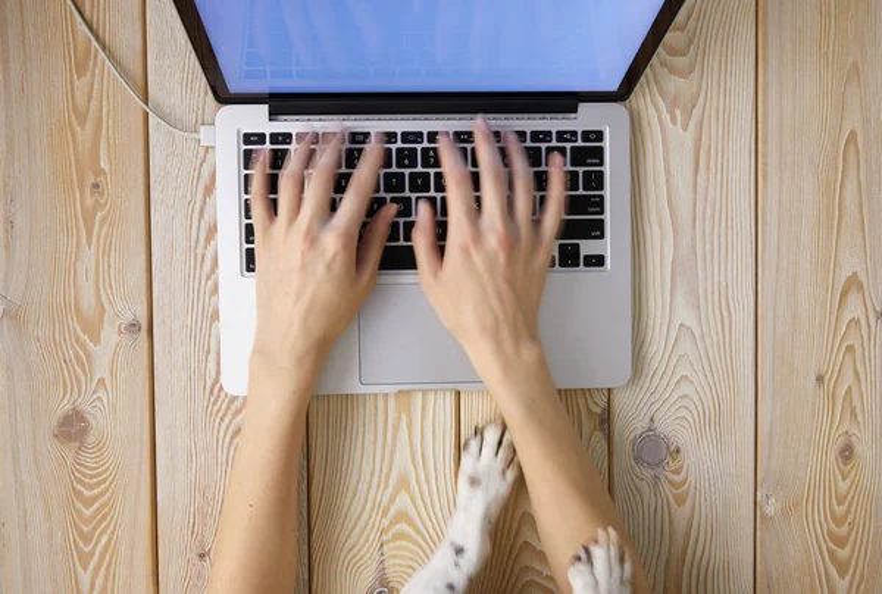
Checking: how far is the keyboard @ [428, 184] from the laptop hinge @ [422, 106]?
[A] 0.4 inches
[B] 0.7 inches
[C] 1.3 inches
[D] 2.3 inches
D
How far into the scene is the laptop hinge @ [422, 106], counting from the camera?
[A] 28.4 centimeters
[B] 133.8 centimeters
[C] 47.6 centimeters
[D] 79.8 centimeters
D
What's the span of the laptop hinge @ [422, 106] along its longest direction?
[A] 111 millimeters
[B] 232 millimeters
B
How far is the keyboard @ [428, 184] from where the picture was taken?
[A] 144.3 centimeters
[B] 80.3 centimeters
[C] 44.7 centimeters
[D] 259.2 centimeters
B
